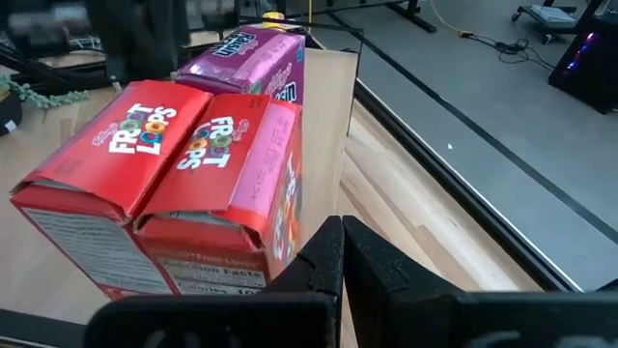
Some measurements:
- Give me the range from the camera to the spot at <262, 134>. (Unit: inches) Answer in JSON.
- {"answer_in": 4.5}
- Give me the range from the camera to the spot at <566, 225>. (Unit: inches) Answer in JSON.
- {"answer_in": 59.5}
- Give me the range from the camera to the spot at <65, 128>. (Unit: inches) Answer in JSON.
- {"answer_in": 20.6}
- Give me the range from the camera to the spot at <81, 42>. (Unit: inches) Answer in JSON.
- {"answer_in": 10.6}
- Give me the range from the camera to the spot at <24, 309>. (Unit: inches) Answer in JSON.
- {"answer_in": 12.8}
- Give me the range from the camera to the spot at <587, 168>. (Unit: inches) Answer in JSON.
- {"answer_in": 70.6}
